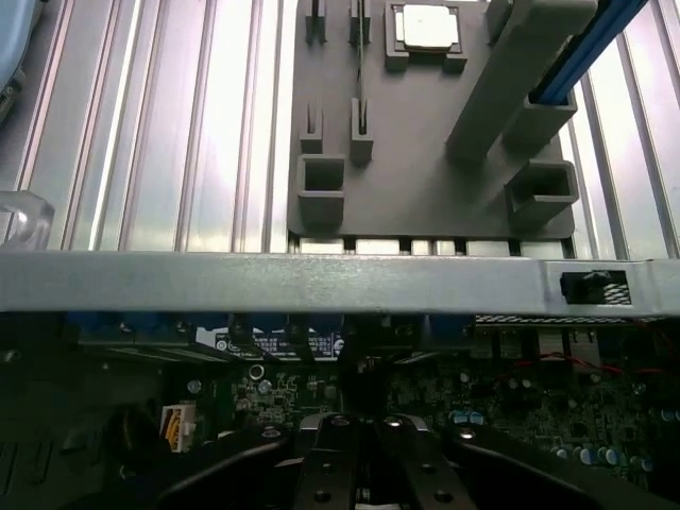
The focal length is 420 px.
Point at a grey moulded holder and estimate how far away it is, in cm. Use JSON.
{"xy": [320, 180], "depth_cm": 28.6}
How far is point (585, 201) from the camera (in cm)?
31.8
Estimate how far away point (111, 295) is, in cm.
11.2
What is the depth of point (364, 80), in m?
0.338
